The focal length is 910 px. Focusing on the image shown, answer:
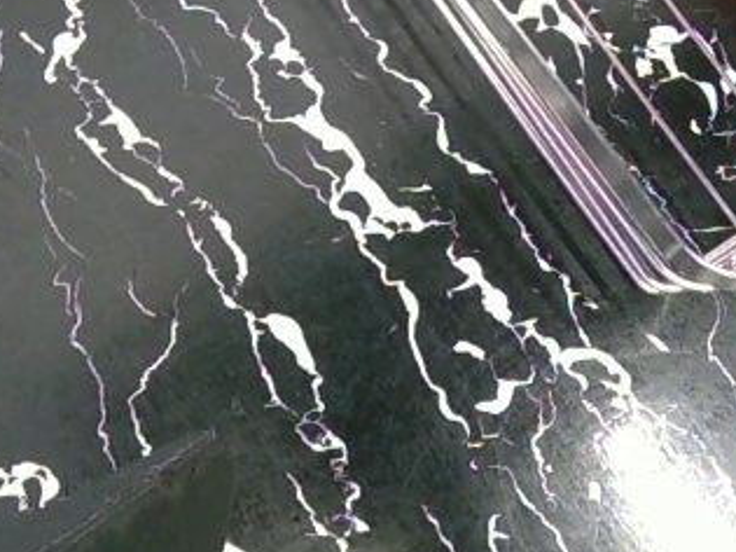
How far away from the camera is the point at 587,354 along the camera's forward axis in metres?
0.326

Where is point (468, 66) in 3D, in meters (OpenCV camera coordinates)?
(0.039, -0.080, 0.354)

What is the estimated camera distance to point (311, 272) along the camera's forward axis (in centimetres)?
34.1

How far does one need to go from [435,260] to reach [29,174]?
0.497ft

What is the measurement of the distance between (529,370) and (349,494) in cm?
7.8

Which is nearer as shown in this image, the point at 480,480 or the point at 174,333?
the point at 480,480

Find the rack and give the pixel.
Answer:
(671, 274)

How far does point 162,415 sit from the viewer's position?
13.16 inches

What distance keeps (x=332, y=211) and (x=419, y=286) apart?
43 mm

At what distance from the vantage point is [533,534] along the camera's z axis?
0.314 metres

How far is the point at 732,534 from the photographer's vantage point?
308 mm

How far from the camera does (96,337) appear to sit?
342mm

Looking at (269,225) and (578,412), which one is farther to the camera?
(269,225)

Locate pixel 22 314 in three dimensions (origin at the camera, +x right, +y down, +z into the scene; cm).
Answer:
(-12.2, 1.5, 34.6)

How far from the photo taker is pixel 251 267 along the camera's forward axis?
1.127 ft

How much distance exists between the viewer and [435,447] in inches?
12.75

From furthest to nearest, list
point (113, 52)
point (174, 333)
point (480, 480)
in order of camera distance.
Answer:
point (113, 52) > point (174, 333) > point (480, 480)
